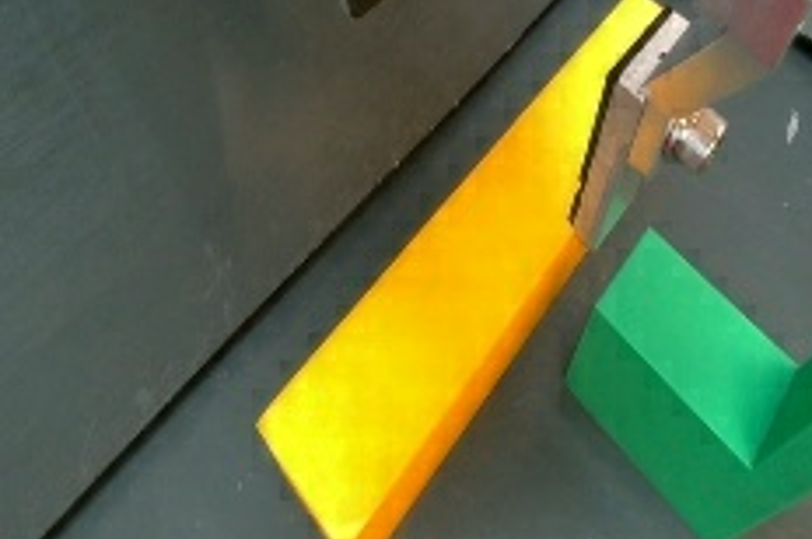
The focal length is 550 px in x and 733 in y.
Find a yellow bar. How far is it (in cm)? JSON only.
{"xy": [369, 421], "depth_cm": 15.1}
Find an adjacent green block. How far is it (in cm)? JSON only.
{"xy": [733, 432], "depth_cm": 14.4}
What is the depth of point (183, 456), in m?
0.181
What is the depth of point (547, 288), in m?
0.188
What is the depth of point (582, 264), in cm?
21.8
